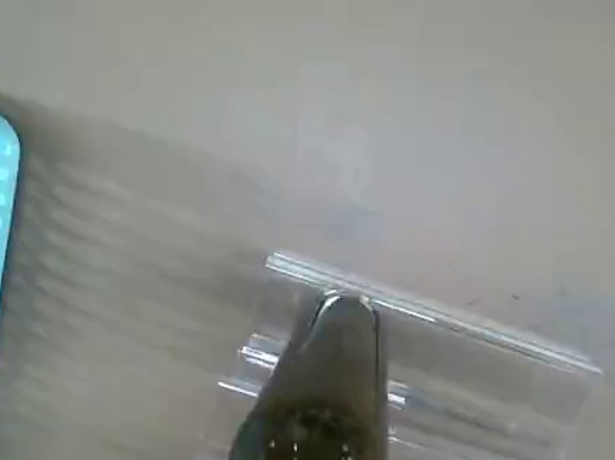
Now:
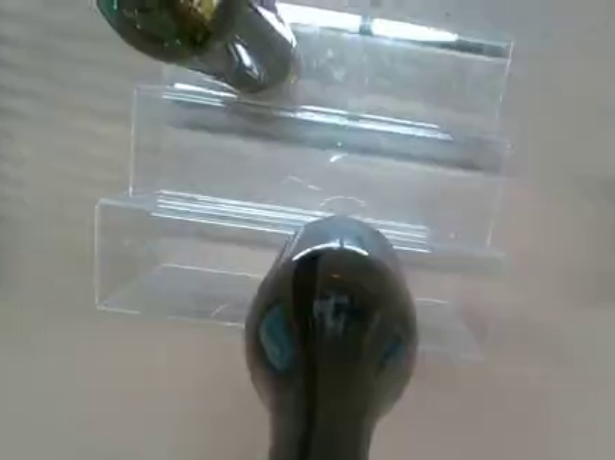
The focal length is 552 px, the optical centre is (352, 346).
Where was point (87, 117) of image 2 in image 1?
[152, 349]
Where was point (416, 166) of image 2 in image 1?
[479, 455]
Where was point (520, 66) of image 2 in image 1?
[602, 387]
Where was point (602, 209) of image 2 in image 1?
out of view
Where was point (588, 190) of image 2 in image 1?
out of view
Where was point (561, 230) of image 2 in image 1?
out of view
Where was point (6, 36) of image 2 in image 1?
[88, 261]
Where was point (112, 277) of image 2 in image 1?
out of view
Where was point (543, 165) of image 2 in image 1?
out of view
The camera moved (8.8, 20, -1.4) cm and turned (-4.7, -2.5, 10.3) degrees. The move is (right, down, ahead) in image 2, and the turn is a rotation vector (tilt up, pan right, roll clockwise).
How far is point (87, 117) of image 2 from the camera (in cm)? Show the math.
Same point in image 1: (152, 349)
Lens distortion: small
Without the rotation = (152, 349) rotated by (4.7, 2.5, -10.3) degrees = (178, 337)
Shift in y = 337 − 117 = 220 px
Pixels from centre = 337 − 346 = -9 px
Depth = (focal length × move down − pixels from centre × move ahead) ÷ shift = (552 × 20 − (-9) × (-1.4)) ÷ 220 = (11040 − 12.6) ÷ 220 = 11027.4 ÷ 220 = 50.1 cm
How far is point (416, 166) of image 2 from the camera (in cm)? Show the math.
Same point in image 1: (479, 455)
Lens distortion: small
Without the rotation = (479, 455) rotated by (4.7, 2.5, -10.3) degrees = (516, 383)
Shift in y = 383 − 166 = 217 px
Pixels from centre = 383 − 346 = 37 px
Depth = (focal length × move down − pixels from centre × move ahead) ÷ shift = (552 × 20 − 37 × (-1.4)) ÷ 217 = (11040 − (-51.8)) ÷ 217 = 11091.8 ÷ 217 = 51.1 cm
